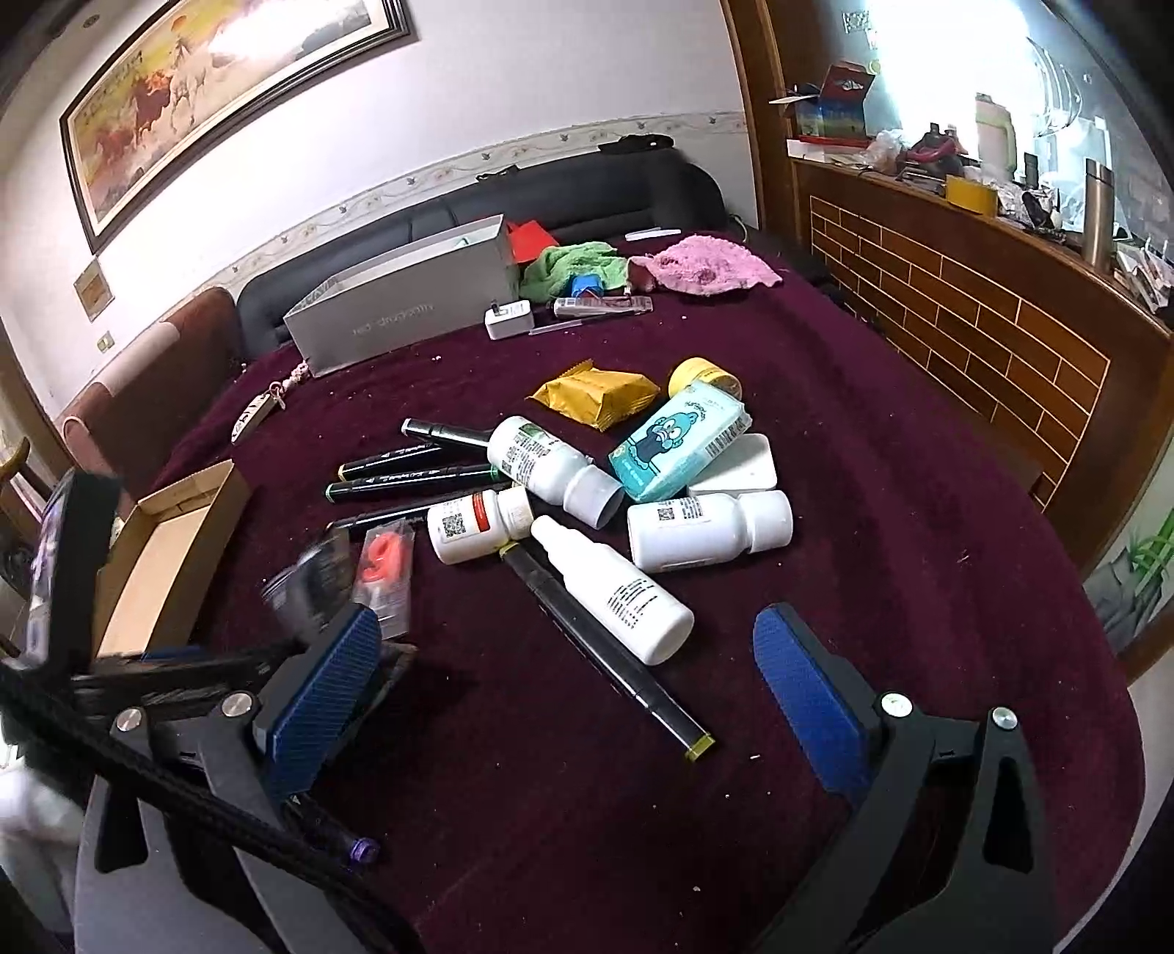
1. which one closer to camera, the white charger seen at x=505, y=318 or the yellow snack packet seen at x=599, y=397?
The yellow snack packet
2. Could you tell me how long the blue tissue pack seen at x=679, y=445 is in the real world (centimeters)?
About 7.7 centimeters
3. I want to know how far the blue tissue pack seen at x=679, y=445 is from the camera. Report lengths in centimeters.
About 22.9 centimeters
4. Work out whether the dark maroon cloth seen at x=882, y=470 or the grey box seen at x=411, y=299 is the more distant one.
The grey box
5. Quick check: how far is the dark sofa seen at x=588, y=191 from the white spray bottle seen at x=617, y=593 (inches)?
About 57.9 inches
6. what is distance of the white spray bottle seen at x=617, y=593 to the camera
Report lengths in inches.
About 7.4 inches
